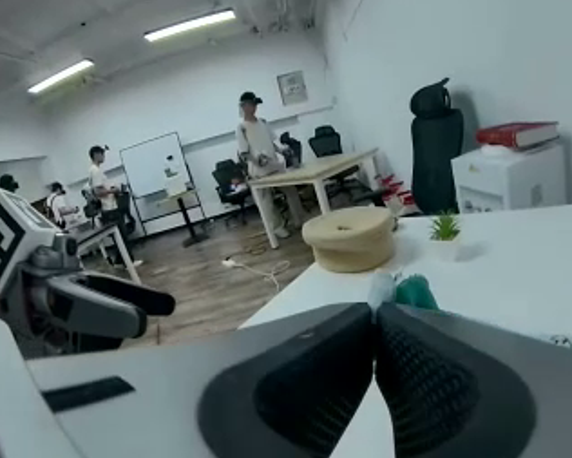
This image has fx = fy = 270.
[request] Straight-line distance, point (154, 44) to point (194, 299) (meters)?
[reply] 4.394 meters
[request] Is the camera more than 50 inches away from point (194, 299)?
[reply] yes
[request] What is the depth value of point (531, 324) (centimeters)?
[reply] 25.3 centimeters
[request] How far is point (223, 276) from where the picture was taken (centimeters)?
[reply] 307.4 centimeters
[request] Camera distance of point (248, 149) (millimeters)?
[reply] 3223 millimeters
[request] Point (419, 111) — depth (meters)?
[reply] 1.245 meters
